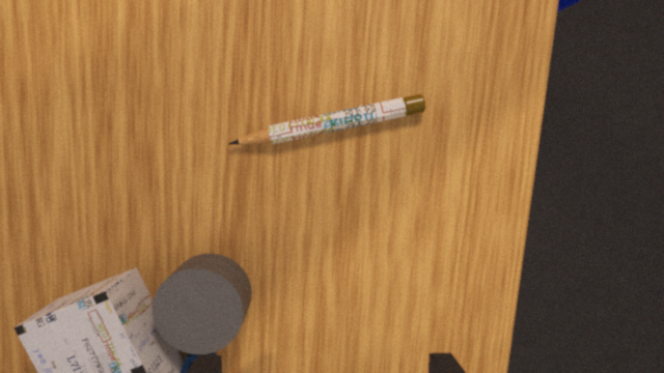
<question>I wonder if the cylinder at pixel x=202, y=304 is further away from the camera than the spot at pixel x=596, y=233. Reply YES or NO.</question>
<answer>NO</answer>
<question>I wonder if the spot at pixel x=595, y=63 is further away from the camera than the spot at pixel x=158, y=42. Reply YES or NO.</question>
<answer>YES</answer>
<question>I wonder if the spot at pixel x=643, y=91 is further away from the camera than the spot at pixel x=299, y=102. Reply YES or NO.</question>
<answer>YES</answer>
<question>How far off is the pencil at pixel x=336, y=120 from the cylinder at pixel x=202, y=304 (centimeters)?</question>
<answer>12.6</answer>
<question>Guess how far the pencil at pixel x=336, y=120 is from the lens. (in centimeters)</question>
<answer>23.7</answer>
<question>Is the gap between the camera and the spot at pixel x=172, y=219 smaller than 39 centimetres? Reply YES or NO.</question>
<answer>YES</answer>
